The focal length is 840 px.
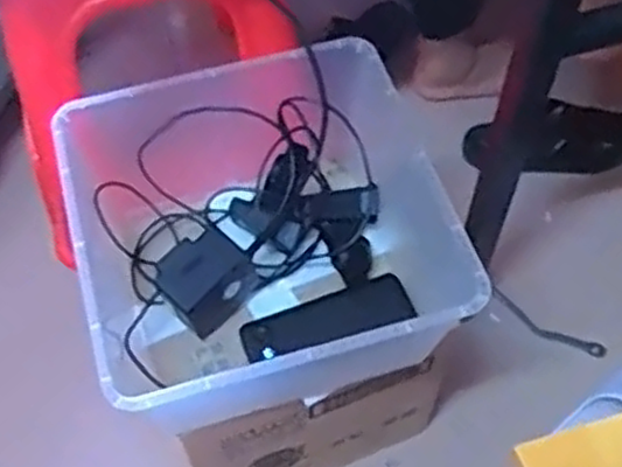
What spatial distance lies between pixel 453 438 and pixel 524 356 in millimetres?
142

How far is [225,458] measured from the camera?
0.816 meters

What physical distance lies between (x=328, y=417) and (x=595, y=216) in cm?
57.9

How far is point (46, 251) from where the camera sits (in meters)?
1.365

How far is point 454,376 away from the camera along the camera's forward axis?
1.060 metres

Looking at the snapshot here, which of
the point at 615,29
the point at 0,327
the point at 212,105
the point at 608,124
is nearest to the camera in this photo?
the point at 615,29

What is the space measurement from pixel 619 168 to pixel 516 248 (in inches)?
9.59

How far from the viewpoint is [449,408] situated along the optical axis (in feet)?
3.428

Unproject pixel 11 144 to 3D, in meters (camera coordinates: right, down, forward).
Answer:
(-0.447, -0.133, 1.239)

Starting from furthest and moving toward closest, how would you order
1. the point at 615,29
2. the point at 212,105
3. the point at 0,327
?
the point at 0,327
the point at 212,105
the point at 615,29

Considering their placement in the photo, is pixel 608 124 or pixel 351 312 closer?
pixel 351 312

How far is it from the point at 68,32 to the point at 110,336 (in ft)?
1.205

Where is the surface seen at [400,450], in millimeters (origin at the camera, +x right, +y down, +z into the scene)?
(109, 263, 1015)

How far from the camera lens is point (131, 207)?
81.4 centimetres

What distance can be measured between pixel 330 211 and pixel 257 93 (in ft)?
0.439

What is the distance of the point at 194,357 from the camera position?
77.0cm

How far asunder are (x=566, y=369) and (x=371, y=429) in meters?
0.293

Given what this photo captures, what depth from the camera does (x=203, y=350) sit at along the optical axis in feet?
2.528

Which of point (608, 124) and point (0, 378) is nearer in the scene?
point (608, 124)

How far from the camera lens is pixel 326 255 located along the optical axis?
2.690ft

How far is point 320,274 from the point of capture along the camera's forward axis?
825mm

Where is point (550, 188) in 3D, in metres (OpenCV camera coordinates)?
(0.346, -0.065, 1.214)

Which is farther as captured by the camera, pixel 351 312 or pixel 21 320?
pixel 21 320
